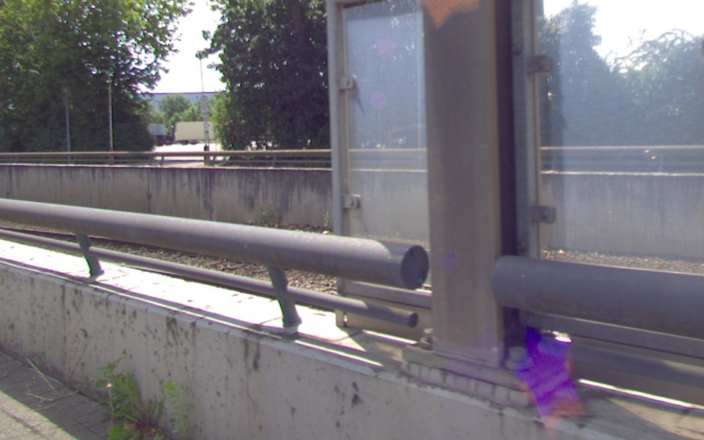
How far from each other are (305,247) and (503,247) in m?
3.55

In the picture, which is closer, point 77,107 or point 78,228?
point 78,228

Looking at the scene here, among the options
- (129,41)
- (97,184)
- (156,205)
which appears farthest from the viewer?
(129,41)

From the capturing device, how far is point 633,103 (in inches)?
788

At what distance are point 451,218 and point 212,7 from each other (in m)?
25.0

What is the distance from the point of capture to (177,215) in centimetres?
1870

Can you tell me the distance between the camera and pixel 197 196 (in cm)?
1806

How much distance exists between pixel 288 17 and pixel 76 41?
18.0 m

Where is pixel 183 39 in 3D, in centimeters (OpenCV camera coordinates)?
(-1154, -1208, 4841)

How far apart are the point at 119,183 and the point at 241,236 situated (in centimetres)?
715

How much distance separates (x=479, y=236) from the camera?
1212 cm

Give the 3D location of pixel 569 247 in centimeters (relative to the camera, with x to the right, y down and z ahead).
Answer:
(344, 43, 1093)

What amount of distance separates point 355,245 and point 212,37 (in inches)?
970

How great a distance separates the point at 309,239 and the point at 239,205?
3533 mm

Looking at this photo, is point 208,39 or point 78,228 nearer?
point 78,228

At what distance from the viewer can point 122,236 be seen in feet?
56.1

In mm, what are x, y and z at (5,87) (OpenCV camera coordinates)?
(-25631, -9631, 53729)

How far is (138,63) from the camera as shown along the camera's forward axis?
1993 inches

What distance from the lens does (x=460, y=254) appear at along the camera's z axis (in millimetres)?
11111

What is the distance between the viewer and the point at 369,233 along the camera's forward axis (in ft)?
45.4

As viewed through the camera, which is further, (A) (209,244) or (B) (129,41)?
(B) (129,41)

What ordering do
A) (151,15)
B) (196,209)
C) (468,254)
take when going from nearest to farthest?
(468,254) < (196,209) < (151,15)

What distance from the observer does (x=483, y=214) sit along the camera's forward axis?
12.0 m
